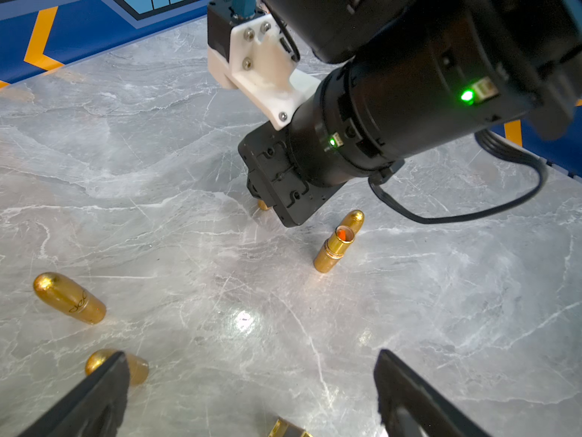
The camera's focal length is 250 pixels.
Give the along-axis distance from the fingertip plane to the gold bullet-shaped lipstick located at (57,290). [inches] 2.4 in
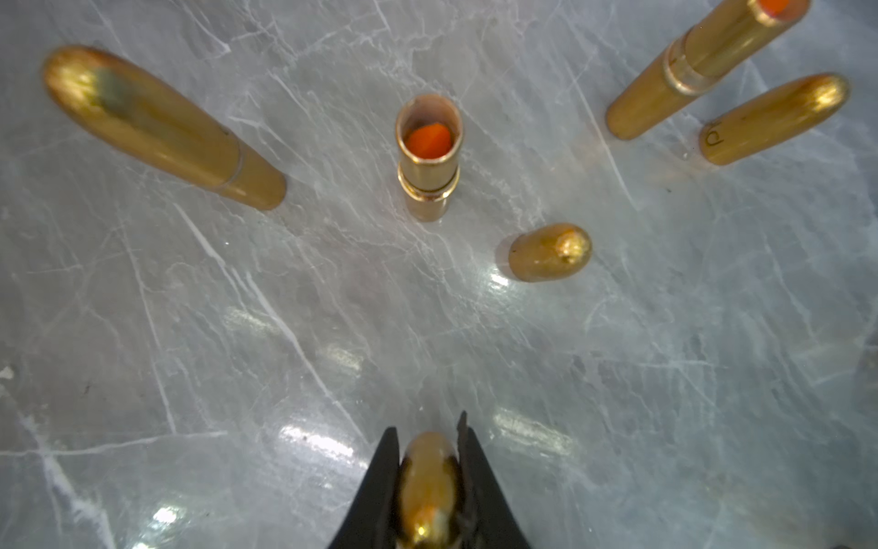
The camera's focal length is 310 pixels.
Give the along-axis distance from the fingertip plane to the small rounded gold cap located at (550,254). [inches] 1.1 in
